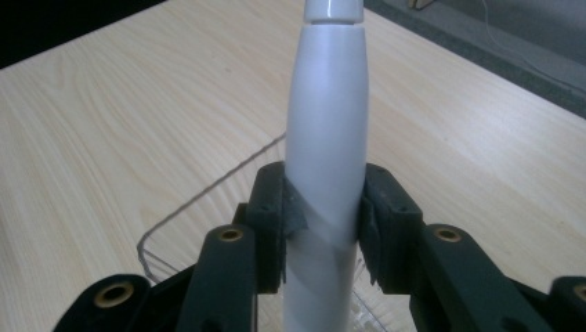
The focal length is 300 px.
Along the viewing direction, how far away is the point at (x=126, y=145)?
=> Its depth is about 0.280 metres.
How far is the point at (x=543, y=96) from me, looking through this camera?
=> Its depth is about 1.172 metres.
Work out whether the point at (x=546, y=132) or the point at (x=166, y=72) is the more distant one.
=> The point at (x=166, y=72) is further.
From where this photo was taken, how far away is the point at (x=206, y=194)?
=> Roughly 0.249 metres.
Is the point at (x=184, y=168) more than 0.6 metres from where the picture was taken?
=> No
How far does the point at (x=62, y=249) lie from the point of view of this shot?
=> About 0.227 metres.
